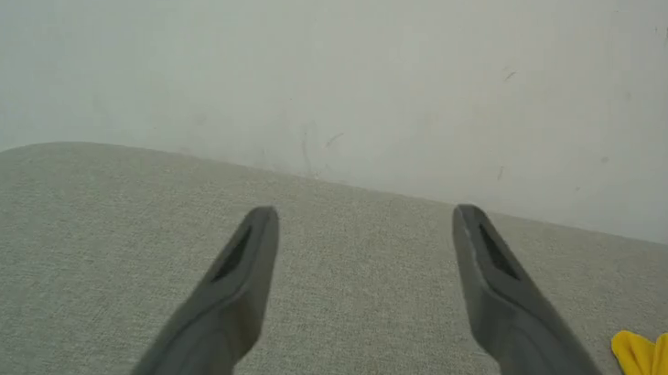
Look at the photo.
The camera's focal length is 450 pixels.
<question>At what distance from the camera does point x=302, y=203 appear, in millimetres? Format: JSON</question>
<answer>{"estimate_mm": 416}</answer>
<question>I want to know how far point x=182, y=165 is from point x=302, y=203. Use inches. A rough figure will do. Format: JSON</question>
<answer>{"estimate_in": 5}</answer>
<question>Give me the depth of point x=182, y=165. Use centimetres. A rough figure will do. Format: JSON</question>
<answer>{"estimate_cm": 47}</answer>
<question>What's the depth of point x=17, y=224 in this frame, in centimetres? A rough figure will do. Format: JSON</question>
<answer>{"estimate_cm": 35}</answer>
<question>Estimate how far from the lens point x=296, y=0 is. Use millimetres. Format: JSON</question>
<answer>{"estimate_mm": 528}</answer>
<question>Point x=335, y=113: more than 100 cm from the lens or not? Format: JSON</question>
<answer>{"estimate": false}</answer>
